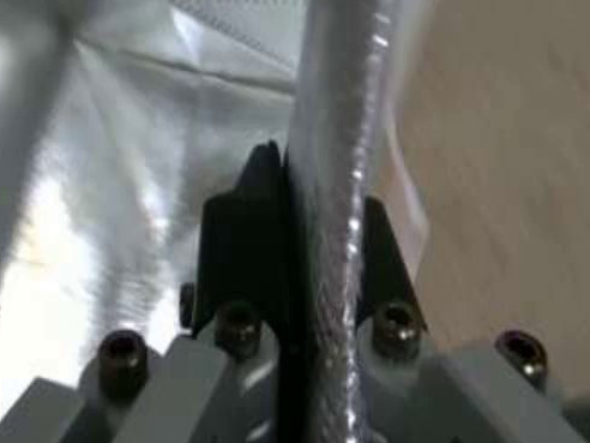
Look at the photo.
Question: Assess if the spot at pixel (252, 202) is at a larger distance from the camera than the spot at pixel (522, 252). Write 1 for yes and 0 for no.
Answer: 0

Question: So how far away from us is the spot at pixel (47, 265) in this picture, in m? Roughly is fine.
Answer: 0.31 m

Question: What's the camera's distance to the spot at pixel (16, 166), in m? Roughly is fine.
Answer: 0.31 m

